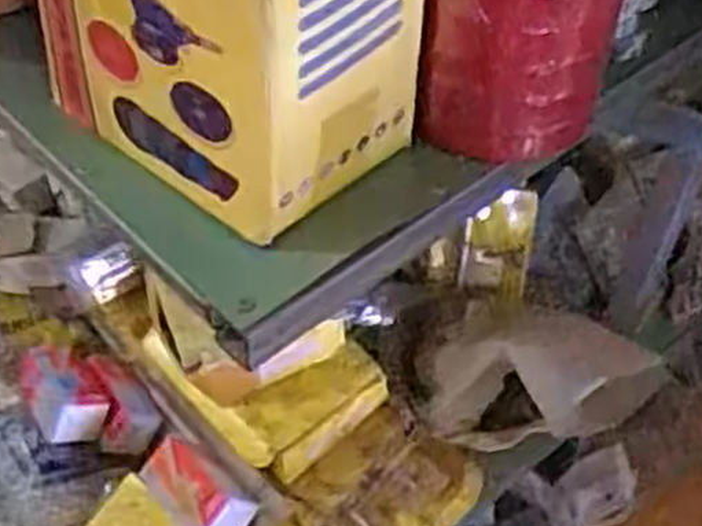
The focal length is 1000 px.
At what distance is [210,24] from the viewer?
0.445m

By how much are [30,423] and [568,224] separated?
1.987ft

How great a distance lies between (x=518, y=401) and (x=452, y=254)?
0.182m

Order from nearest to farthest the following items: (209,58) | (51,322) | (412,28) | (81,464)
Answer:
(209,58)
(412,28)
(81,464)
(51,322)

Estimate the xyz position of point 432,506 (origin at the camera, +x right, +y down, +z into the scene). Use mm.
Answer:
(78, 234, 963)

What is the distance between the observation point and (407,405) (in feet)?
3.307

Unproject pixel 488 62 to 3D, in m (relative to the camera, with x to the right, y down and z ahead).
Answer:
(0.073, -0.106, 0.530)

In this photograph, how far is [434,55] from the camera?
0.539m

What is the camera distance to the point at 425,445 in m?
0.989

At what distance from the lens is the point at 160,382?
0.988m

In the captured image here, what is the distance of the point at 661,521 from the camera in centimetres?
121.6

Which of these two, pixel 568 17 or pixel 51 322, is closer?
pixel 568 17

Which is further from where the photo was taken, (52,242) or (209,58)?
(52,242)

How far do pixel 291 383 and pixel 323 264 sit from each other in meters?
0.458

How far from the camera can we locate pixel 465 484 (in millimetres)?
979

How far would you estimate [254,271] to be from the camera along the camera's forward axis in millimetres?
516

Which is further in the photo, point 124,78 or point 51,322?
point 51,322

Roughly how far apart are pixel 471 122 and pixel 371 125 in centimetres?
6.0

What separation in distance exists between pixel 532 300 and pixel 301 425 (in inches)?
12.38

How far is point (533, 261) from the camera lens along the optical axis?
1.090 metres

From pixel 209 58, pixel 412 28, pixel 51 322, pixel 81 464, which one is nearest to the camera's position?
pixel 209 58

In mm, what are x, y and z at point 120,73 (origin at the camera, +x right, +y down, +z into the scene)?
(-119, -97, 520)

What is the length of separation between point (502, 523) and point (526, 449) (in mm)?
171
